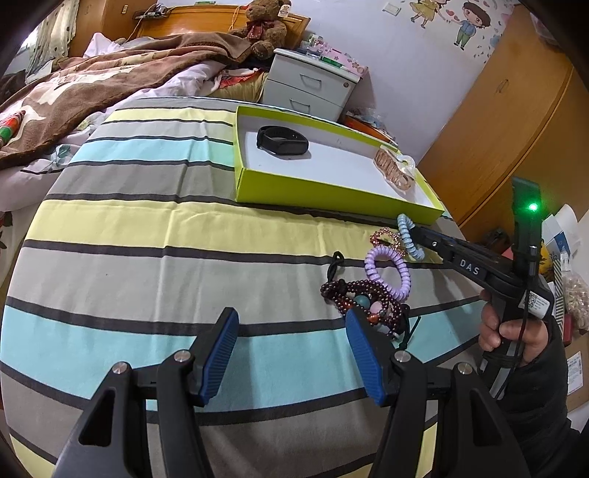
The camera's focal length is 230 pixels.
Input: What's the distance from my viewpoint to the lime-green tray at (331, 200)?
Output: 20.2 cm
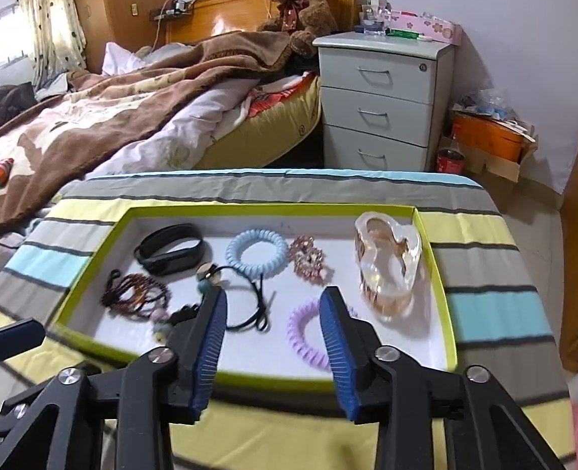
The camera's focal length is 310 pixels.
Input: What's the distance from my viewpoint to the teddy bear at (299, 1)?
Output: 93.8 cm
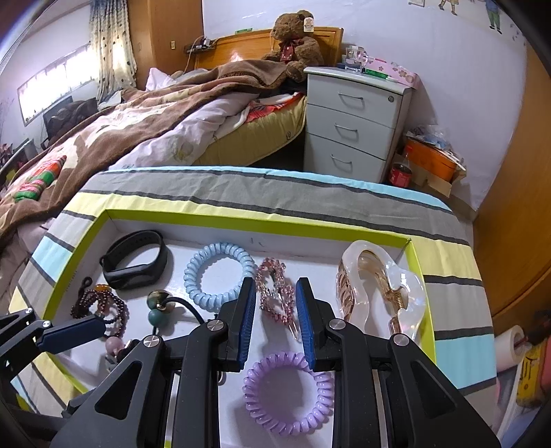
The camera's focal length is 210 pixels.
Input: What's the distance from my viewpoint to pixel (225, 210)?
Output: 20.4 cm
